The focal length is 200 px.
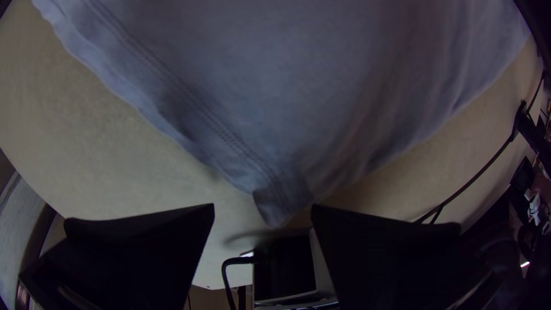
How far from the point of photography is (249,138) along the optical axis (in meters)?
0.10

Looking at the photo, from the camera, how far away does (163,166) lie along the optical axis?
0.11 meters

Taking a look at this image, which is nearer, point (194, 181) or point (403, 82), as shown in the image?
point (403, 82)

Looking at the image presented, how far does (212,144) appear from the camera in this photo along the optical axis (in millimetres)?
98

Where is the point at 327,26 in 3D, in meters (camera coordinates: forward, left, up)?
(0.062, -0.025, 0.051)

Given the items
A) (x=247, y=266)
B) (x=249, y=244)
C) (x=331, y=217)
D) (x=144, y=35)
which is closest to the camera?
(x=144, y=35)

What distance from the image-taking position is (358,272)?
6.3cm

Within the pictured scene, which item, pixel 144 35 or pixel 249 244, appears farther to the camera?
pixel 249 244

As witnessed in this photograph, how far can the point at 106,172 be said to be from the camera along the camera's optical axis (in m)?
0.11

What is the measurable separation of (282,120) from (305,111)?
0.01 metres

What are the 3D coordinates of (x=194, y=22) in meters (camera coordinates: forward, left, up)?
(0.060, 0.027, 0.052)

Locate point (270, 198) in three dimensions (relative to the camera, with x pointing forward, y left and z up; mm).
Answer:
(120, -4, -25)

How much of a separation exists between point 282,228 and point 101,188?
6.14 inches

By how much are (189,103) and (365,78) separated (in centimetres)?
8.0

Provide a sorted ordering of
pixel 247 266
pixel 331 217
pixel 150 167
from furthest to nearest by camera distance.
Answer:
pixel 247 266 > pixel 150 167 > pixel 331 217

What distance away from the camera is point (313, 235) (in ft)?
0.51

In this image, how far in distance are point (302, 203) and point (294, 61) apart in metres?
0.09

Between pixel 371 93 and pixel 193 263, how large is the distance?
0.382 ft

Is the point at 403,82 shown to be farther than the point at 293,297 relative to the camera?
No

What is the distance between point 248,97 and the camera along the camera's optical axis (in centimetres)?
8.3

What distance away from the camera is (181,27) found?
6.1 centimetres

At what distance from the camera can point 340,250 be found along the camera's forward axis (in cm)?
7.7

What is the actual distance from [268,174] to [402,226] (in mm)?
75
